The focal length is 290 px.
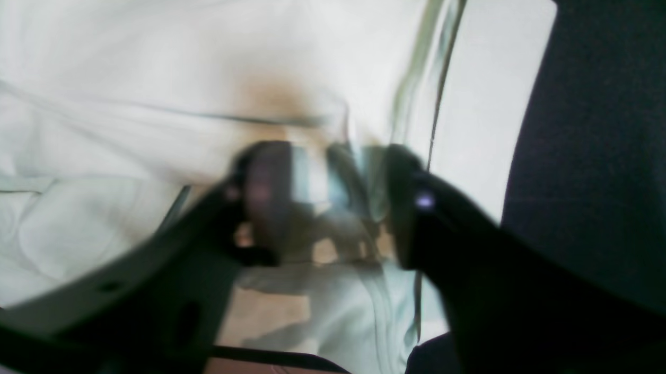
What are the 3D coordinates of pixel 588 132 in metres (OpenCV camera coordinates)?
(0.130, -0.028, 0.145)

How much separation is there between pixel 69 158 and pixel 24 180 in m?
0.037

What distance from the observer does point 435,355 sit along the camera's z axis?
185 mm

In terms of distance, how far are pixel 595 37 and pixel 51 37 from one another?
0.266 meters

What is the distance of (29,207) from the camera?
0.580 feet

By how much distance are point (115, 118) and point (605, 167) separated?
26.3 centimetres

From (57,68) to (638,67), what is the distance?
29.1 centimetres

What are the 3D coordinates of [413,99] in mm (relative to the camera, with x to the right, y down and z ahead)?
(39, -42, 141)

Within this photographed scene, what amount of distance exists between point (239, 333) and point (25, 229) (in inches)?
5.86

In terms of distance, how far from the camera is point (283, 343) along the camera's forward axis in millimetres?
196

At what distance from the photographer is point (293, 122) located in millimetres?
138

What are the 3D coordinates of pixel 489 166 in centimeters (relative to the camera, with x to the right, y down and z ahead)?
(8.2, -1.1, 15.2)

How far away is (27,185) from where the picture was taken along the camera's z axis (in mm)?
175

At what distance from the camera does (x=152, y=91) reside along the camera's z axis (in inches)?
5.94

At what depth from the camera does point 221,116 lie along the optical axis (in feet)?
0.500

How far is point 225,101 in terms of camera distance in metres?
0.150

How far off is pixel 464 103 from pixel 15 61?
0.235 metres

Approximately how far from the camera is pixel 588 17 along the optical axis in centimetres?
13.0
